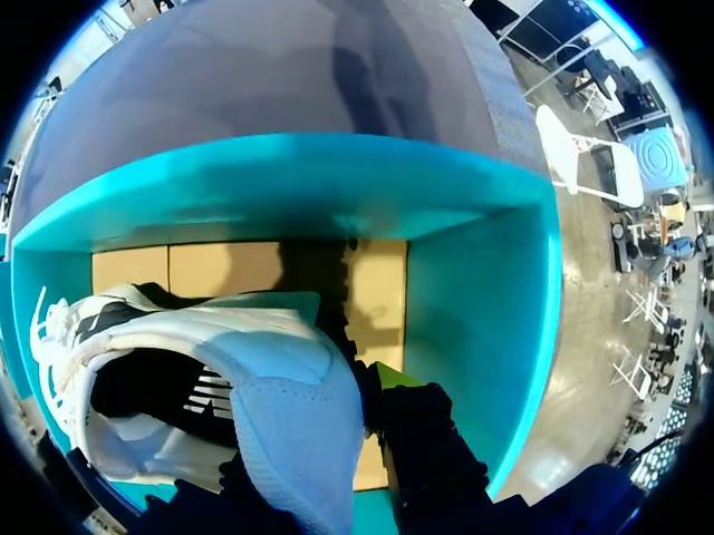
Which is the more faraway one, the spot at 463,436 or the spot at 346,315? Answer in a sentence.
The spot at 346,315 lies farther out.
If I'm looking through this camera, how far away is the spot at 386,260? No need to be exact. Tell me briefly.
Maybe 7 inches.
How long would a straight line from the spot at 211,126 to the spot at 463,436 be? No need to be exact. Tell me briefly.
Somewhere around 12 inches.
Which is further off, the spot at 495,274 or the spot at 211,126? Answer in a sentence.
That would be the spot at 211,126.
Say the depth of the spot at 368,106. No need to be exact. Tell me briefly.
Roughly 7 inches from the viewpoint.
